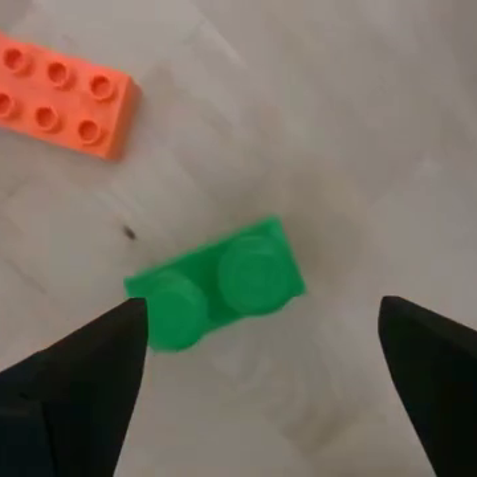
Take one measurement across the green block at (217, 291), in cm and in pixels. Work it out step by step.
Real size ≈ 3.0 cm
Edge pixels: (199, 248), (231, 322)
Size in the image = √((231 − 199)² + (322 − 248)²) = 81 px
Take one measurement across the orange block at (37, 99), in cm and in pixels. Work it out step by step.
Real size ≈ 3.0 cm
Edge pixels: (27, 134), (53, 51)
Size in the image = √((53 − 27)² + (134 − 51)²) = 87 px
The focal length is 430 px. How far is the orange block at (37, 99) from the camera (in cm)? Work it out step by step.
Depth = focal length × real size / size in the image = 430 × 3.0 / 87 = 14.8 cm
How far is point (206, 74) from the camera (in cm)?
17.1
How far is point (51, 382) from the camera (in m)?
0.06
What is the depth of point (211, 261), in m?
0.16
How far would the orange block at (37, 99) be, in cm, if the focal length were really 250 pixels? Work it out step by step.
Depth = focal length × real size / size in the image = 250 × 3.0 / 87 = 8.6 cm
